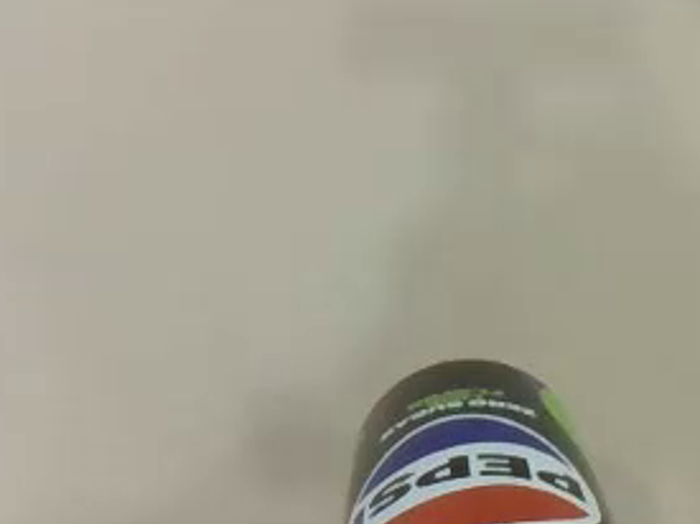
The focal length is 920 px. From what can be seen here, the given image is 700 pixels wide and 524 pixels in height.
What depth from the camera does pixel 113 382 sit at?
0.276 metres

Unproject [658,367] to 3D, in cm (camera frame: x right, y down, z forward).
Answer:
(9.2, 3.1, 26.6)

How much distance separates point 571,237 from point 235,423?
0.114m

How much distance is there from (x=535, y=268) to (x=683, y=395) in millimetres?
61

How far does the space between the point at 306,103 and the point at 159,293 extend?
71 mm

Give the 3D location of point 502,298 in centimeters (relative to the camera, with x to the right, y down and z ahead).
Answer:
(4.4, 1.0, 26.7)

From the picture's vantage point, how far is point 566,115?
26.1cm

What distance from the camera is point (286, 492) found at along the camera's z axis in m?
0.276

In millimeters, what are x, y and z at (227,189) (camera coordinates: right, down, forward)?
(-36, -21, 268)

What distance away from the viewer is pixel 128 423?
0.277 metres

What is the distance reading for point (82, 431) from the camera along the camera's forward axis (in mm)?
278

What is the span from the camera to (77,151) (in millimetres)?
269

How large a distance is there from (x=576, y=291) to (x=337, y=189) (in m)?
0.076

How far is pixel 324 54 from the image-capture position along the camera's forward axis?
0.263 meters

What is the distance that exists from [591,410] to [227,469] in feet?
0.368

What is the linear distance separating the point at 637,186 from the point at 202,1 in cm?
13.8

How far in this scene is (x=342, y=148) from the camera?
265 millimetres

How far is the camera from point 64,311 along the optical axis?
0.900 feet
